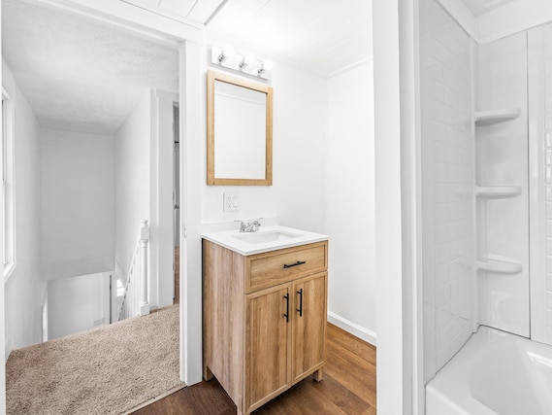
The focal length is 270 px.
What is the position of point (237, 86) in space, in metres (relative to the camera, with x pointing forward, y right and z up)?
(1.95, -0.29, 0.89)

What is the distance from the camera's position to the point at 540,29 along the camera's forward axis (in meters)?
1.31

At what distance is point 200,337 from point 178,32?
197 centimetres

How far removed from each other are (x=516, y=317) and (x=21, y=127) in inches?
175

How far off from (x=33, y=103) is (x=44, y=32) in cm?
209

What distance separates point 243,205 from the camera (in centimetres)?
203

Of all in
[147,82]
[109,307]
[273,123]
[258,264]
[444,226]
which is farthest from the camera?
[109,307]

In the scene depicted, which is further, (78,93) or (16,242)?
(78,93)

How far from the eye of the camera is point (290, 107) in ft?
7.62

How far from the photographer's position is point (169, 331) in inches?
92.4

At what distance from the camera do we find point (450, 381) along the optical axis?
1046mm

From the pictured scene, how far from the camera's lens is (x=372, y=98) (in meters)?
2.23

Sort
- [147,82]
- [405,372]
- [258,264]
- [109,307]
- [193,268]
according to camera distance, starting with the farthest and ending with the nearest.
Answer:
[109,307], [147,82], [193,268], [258,264], [405,372]

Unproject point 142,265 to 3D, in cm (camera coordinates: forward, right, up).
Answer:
(278, -143, -62)

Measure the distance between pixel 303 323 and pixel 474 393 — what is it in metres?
0.85

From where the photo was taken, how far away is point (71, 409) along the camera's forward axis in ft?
4.83

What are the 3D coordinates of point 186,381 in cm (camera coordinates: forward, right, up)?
(171, -58, -113)

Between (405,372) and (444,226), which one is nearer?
(405,372)

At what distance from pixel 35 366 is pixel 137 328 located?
27.9 inches

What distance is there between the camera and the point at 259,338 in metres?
1.48

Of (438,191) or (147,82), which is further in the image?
(147,82)

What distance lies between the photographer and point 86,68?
2351mm

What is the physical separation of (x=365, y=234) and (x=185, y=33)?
1.99 m
